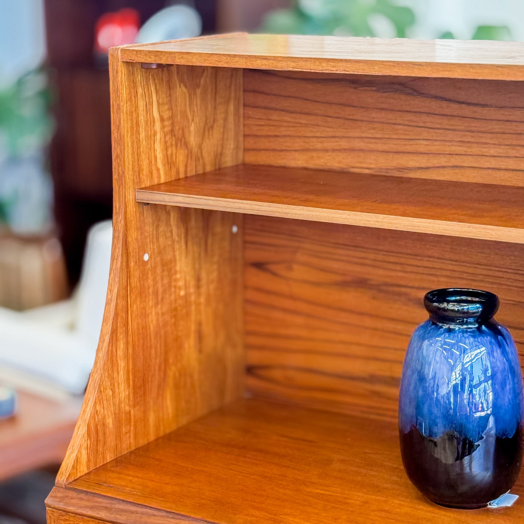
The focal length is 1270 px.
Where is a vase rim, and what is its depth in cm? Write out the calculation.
Location: (460, 305)
Opposite edges: (424, 305), (498, 306)
Span in pixels = √((498 - 424)² + (306 - 305)²) = 74 px
Actual span ≈ 10.5 cm
Distance from the camera = focal length · actual span / span in pixels = 1270 · 10.5 / 74 = 180.2 cm
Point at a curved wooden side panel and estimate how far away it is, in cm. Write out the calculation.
Location: (176, 274)
Opposite edges: (141, 444), (188, 66)
Span in pixels = √((188 - 141)² + (444 - 66)²) = 381 px
Actual span ≈ 61.2 cm
Distance from the camera = focal length · actual span / span in pixels = 1270 · 61.2 / 381 = 204.0 cm
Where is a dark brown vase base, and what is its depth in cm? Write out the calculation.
Location: (462, 466)
Opposite edges: (403, 463), (520, 469)
Span in pixels = √((520 - 403)² + (469 - 463)²) = 117 px
Actual span ≈ 16.7 cm
Distance from the camera = focal length · actual span / span in pixels = 1270 · 16.7 / 117 = 181.3 cm
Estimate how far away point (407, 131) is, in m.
2.04
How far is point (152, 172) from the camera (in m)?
1.99
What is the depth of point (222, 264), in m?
2.19
